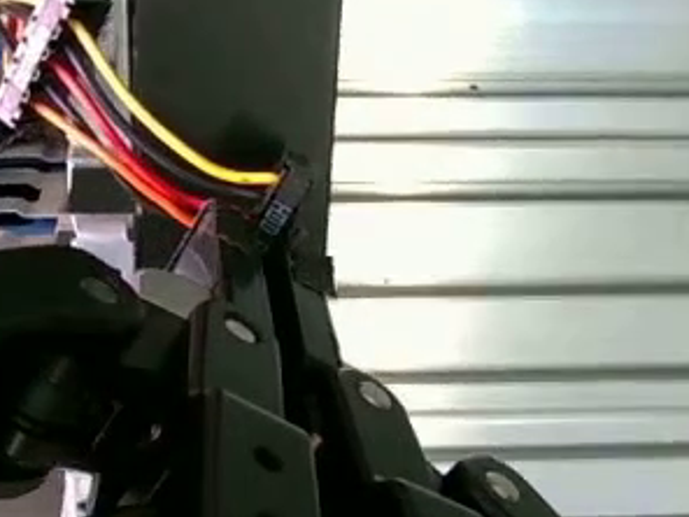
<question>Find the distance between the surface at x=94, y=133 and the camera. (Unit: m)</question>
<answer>Around 0.165 metres</answer>
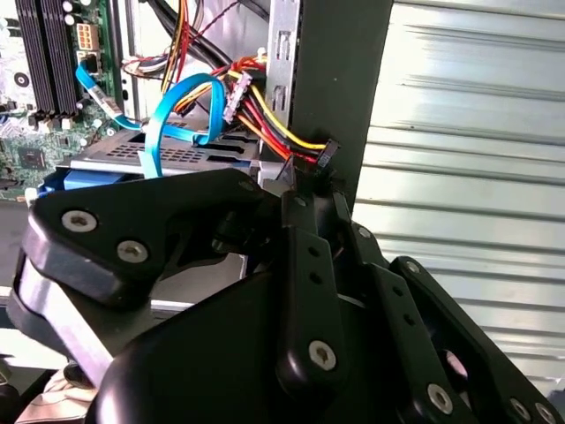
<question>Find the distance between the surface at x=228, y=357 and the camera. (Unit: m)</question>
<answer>Around 0.064 metres</answer>
